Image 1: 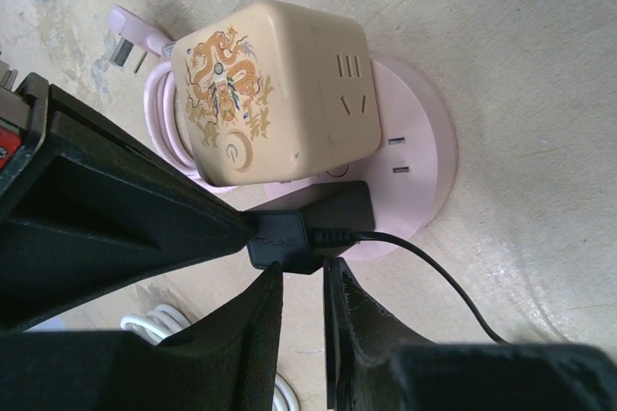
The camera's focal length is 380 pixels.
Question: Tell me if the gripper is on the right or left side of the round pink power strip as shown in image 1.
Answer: left

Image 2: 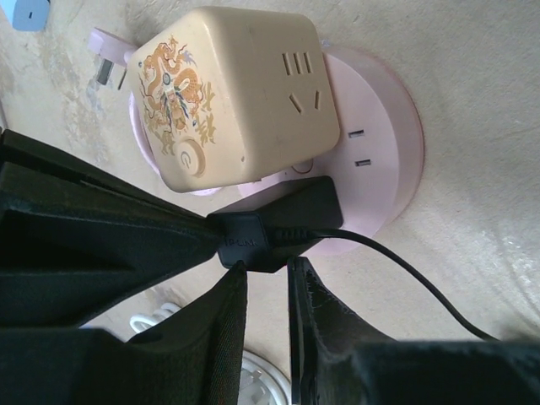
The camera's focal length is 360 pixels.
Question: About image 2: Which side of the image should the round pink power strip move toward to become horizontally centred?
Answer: left

